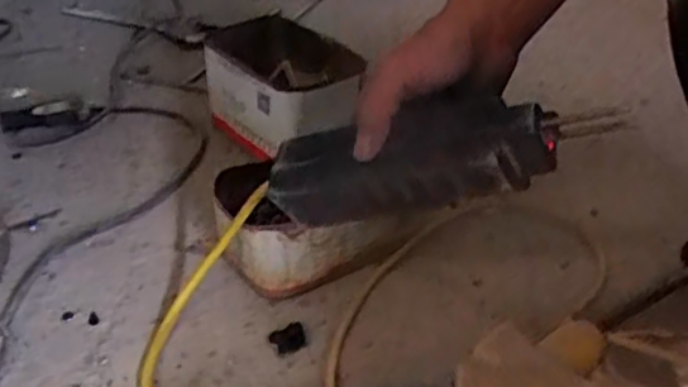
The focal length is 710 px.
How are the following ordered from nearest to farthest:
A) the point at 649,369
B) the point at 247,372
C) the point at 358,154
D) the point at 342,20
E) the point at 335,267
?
the point at 358,154 → the point at 649,369 → the point at 247,372 → the point at 335,267 → the point at 342,20

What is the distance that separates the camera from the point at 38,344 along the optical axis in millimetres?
557

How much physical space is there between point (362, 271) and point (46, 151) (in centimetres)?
39.6

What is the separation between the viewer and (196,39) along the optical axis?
101.6 centimetres

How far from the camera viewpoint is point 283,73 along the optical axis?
76.0cm

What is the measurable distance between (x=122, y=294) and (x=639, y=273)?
466 millimetres

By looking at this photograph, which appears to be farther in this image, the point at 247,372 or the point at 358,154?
the point at 247,372

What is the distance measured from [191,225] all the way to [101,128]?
209 millimetres

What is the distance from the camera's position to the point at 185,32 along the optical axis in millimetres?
1000

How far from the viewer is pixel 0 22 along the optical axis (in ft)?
3.41

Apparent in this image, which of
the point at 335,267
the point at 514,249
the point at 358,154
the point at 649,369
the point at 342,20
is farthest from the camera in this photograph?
the point at 342,20

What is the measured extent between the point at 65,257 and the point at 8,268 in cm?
4.7

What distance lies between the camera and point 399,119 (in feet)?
1.43

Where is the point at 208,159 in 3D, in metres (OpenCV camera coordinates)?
(-0.145, -0.036, 0.755)

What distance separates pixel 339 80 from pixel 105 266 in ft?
0.94

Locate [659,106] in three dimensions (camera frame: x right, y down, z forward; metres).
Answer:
(0.416, -0.114, 0.935)

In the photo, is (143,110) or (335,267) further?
(143,110)

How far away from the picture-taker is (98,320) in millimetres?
583

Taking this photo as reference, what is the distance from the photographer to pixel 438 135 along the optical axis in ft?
1.43

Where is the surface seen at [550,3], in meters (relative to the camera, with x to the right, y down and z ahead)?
(0.132, -0.121, 0.451)

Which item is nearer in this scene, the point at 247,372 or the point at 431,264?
the point at 247,372

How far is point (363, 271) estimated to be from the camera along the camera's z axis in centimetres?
63.1

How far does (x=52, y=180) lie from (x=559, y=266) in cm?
52.4
